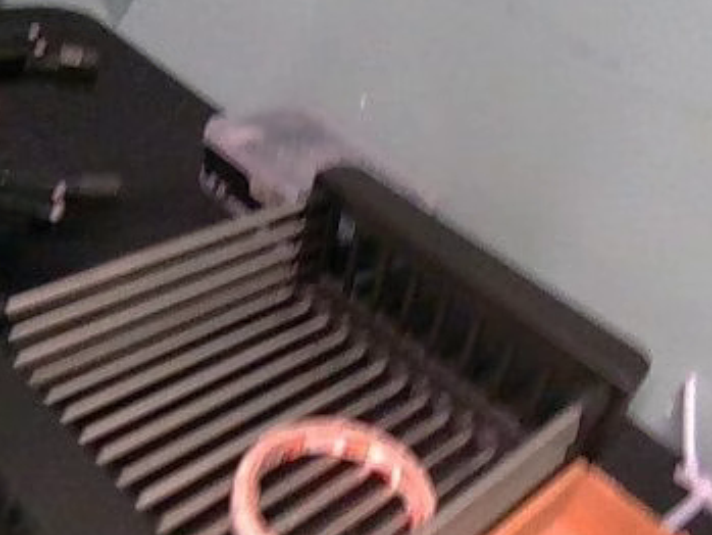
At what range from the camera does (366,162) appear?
57.6 cm

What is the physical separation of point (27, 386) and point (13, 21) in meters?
0.631

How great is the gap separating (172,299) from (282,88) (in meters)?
0.287

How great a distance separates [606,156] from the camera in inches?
17.71

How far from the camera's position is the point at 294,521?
1.159 ft

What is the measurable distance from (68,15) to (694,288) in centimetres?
69.0

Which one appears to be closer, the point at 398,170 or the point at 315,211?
the point at 315,211

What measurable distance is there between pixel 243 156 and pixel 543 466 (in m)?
0.306

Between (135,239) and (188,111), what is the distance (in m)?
0.208

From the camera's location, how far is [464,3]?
0.498 m

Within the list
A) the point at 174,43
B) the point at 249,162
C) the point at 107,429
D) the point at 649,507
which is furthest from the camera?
the point at 174,43

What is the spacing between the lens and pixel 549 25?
0.457 meters

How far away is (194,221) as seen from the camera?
1.862ft

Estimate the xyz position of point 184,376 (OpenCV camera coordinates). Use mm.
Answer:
(-92, 59, 428)

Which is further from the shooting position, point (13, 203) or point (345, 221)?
point (345, 221)

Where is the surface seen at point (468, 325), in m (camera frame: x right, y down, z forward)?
(0.060, 0.032, 0.430)

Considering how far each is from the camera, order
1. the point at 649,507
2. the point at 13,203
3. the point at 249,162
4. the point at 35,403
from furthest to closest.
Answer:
the point at 249,162 > the point at 649,507 > the point at 13,203 > the point at 35,403

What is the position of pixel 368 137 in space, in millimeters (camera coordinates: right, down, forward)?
(9, -93, 594)

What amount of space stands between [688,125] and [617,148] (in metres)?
0.043

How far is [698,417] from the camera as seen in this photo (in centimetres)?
44.4

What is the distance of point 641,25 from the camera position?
417 millimetres

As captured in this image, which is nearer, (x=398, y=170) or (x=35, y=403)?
(x=35, y=403)

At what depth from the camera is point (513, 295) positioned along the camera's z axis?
15.57 inches
